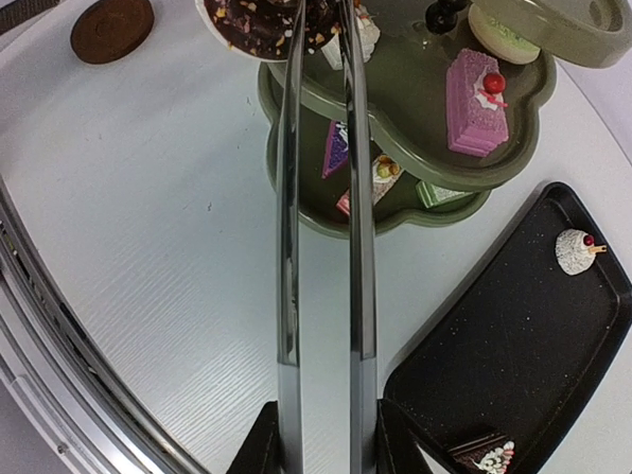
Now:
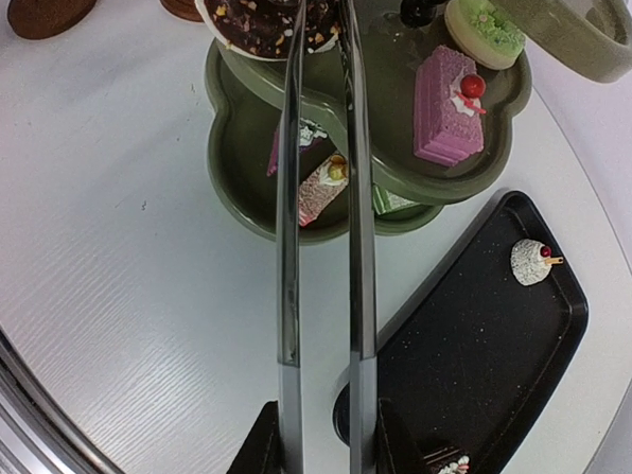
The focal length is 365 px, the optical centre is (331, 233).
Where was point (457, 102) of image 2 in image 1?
[481, 98]
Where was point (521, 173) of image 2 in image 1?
[563, 165]
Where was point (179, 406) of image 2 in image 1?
[241, 387]
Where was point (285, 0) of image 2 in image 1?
moved
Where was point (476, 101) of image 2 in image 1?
[499, 96]
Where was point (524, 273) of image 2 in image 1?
[568, 262]
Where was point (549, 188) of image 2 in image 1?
[593, 178]
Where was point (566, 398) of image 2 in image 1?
[616, 389]
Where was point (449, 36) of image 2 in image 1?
[474, 38]
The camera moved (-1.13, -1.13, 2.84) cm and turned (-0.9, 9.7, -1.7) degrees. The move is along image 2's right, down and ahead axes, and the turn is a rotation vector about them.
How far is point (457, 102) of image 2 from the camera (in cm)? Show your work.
Same point in image 1: (481, 98)
Lens distortion: too large to triangulate
Depth by eye ≈ 18.5 cm
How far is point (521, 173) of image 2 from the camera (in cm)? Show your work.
Same point in image 1: (563, 165)
Lens distortion: too large to triangulate
Depth by eye ≈ 43.5 cm
